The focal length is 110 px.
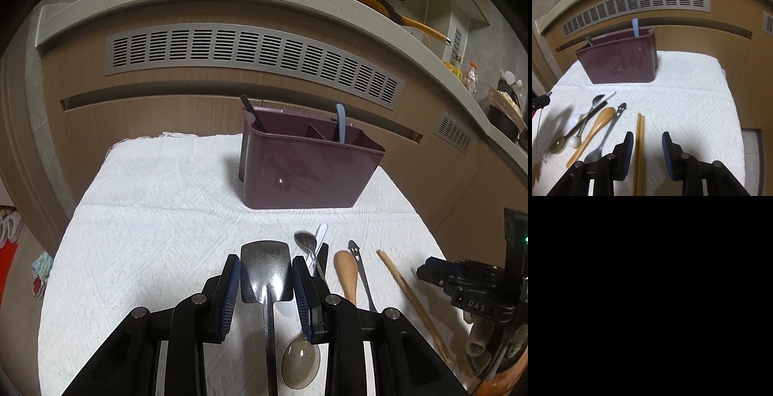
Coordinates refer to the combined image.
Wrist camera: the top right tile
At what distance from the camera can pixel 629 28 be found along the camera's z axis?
0.321 m

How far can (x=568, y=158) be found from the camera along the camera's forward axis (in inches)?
5.38

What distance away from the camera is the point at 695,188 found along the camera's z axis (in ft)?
0.141

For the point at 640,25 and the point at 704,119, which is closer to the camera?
the point at 704,119

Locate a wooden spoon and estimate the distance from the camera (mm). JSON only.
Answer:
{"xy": [597, 127], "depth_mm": 174}

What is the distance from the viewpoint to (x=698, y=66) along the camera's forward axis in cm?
27.1

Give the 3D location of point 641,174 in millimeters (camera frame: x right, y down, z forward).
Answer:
(-13, 101, 122)

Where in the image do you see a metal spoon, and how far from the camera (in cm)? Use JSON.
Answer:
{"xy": [597, 99], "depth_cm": 23.0}

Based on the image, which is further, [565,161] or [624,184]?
[565,161]

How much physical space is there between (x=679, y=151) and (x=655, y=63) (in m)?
0.226

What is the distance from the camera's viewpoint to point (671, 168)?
64mm

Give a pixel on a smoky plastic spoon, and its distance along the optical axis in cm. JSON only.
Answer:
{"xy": [557, 146], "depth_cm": 14.6}

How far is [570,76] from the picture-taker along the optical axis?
1.134 ft

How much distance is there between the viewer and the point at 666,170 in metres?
0.124

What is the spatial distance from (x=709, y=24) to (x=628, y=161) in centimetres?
37.3

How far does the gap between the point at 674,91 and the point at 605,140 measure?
0.156 metres

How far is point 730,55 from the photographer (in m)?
0.288

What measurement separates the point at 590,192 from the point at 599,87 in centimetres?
23.7

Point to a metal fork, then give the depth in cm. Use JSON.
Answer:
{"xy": [608, 131], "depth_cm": 17.4}

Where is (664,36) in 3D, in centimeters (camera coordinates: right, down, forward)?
(3.9, -19.6, 31.3)

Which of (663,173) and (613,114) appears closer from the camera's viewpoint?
(663,173)
